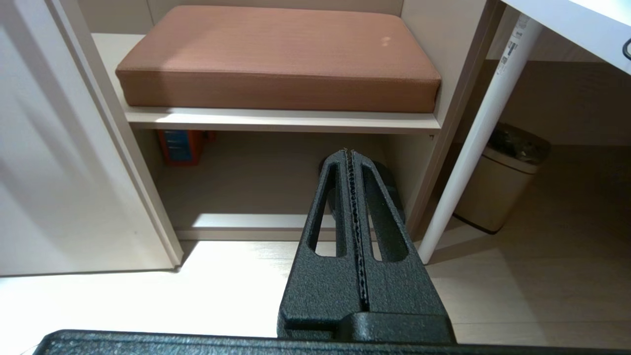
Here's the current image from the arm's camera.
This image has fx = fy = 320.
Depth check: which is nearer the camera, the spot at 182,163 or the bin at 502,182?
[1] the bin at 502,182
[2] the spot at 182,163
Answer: [1] the bin at 502,182
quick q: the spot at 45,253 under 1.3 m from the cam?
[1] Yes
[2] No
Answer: [1] Yes
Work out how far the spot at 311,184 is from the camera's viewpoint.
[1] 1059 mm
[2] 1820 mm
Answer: [1] 1059 mm
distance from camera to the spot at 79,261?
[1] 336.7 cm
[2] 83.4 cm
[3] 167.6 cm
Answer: [2] 83.4 cm
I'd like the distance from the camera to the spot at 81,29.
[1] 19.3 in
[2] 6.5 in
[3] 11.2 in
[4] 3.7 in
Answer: [1] 19.3 in
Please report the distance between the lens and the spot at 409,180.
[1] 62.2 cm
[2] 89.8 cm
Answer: [2] 89.8 cm
